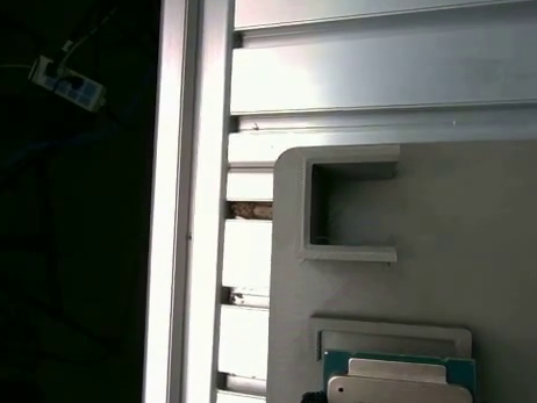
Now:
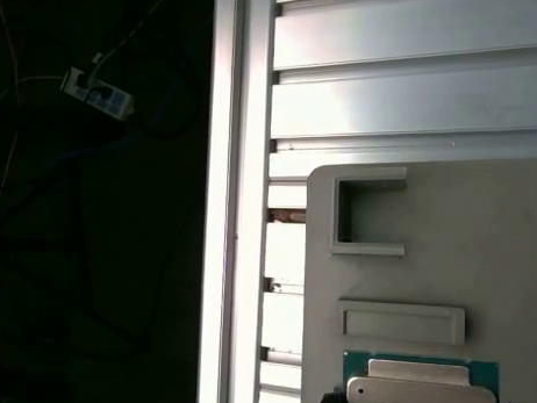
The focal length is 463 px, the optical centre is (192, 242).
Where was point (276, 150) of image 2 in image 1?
[237, 130]
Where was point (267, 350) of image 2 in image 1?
[227, 375]
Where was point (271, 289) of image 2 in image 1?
[231, 301]
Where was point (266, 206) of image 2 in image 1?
[225, 198]
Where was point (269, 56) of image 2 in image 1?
[229, 12]
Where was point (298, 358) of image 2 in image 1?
[262, 385]
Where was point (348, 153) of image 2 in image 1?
[324, 133]
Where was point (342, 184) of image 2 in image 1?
[316, 168]
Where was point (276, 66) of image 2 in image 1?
[237, 26]
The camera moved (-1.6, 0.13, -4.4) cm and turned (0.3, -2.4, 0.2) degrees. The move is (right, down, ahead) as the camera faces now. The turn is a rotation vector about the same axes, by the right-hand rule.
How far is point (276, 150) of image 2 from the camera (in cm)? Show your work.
Match in image 1: (237, 130)
Lens distortion: small
Corrected for the turn = (237, 130) rotated by (-0.3, 2.4, -0.2) degrees = (256, 132)
Parallax in x = 256 - 276 = -20 px
Pixels from centre = 256 - 192 = 64 px
Depth = (focal length × move right - pixels from centre × move ahead) / parallax = (463 × (-1.6) - 64 × (-4.4)) / (-20) = (-740.8 - (-281.6)) / (-20) = -459.2 / (-20) = 23.0 cm
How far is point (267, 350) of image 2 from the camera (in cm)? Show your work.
Match in image 1: (227, 375)
Lens distortion: small
Corrected for the turn = (227, 375) rotated by (-0.3, 2.4, -0.2) degrees = (247, 378)
Parallax in y = 378 - 350 = 28 px
Pixels from centre = 378 - 242 = 136 px
Depth = (focal length × move down - pixels from centre × move ahead) / parallax = (463 × 0.13 - 136 × (-4.4)) / 28 = (60.19 - (-598.4)) / 28 = 658.59 / 28 = 23.5 cm
